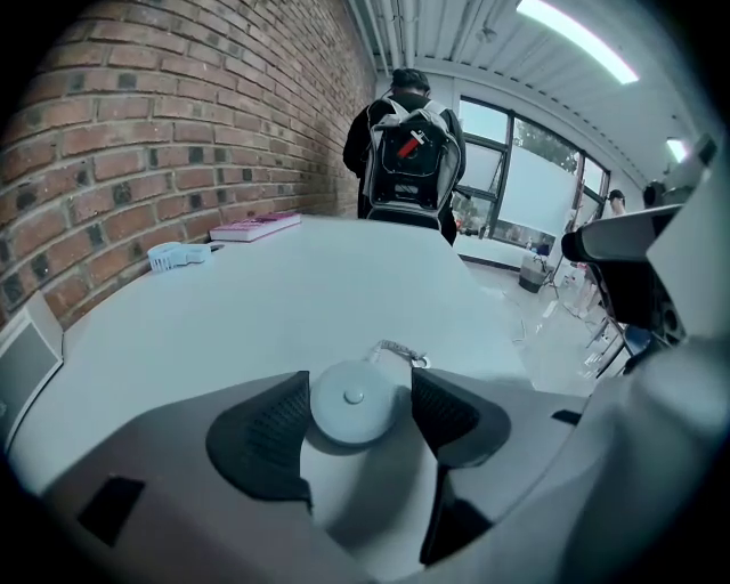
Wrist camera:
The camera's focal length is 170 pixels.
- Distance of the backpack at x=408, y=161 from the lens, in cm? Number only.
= 57.5
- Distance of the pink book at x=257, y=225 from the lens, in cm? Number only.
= 37.4
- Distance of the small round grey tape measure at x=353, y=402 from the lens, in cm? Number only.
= 8.3
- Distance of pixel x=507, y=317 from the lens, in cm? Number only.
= 142.5
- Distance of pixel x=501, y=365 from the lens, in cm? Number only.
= 11.9
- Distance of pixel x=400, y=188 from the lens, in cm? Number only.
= 64.2
